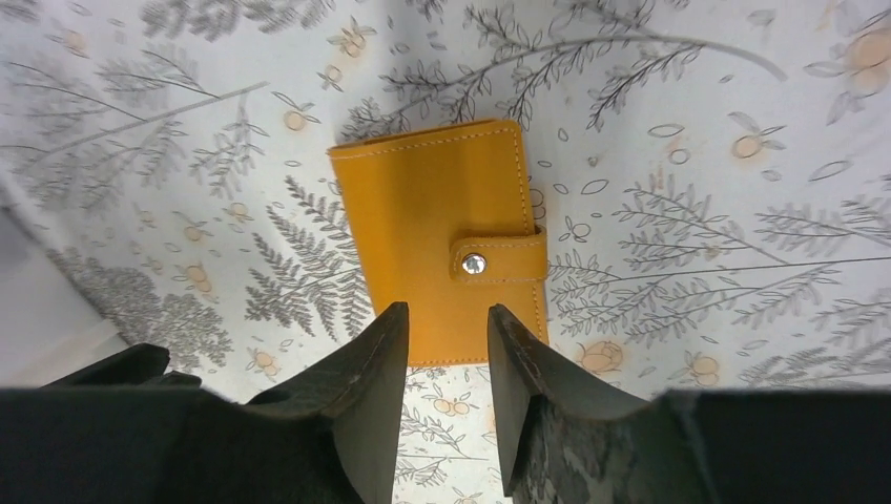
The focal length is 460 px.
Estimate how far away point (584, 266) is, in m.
0.194
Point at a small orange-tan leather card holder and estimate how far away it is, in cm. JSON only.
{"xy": [434, 183], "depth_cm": 17.6}
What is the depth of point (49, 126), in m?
0.222
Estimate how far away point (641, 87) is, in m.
0.161
